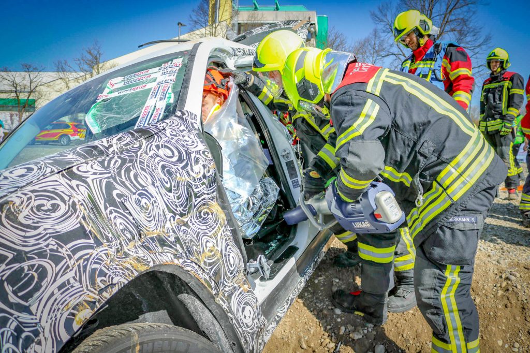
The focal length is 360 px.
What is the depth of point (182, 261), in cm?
112.1
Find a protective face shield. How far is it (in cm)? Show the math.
Location: (334, 68)
Edge pixels: (325, 92), (340, 51)
Apparent span = √((340 − 325)² + (92 − 51)²) = 44 px
Actual span ≈ 19.7 cm
Distance from the camera = focal length × actual span / apparent span = 360 × 19.7 / 44 = 161.2 cm
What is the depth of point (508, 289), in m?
2.13
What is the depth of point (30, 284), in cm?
87.2
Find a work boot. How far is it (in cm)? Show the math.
Location: (362, 305)
Edge pixels: (331, 295), (387, 313)
Apparent span = √((387 − 331)² + (313 − 295)²) = 59 px
Actual span ≈ 33.1 cm
Distance from the camera = focal length × actual span / apparent span = 360 × 33.1 / 59 = 202.0 cm
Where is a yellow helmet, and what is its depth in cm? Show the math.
Location: (304, 78)
Edge pixels: (303, 47), (304, 109)
Apparent span = √((304 − 303)² + (109 − 47)²) = 62 px
Actual span ≈ 28.0 cm
Distance from the camera = focal length × actual span / apparent span = 360 × 28.0 / 62 = 162.6 cm
